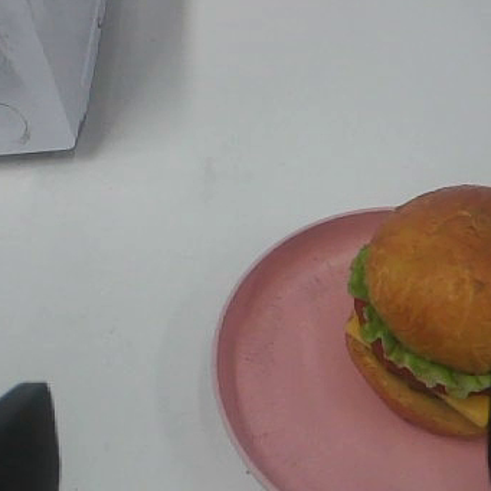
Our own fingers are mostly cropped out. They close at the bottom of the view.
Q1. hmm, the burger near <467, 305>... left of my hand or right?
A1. right

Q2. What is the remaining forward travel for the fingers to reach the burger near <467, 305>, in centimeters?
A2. 19.1 centimeters

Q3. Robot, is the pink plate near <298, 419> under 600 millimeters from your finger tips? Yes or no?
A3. yes

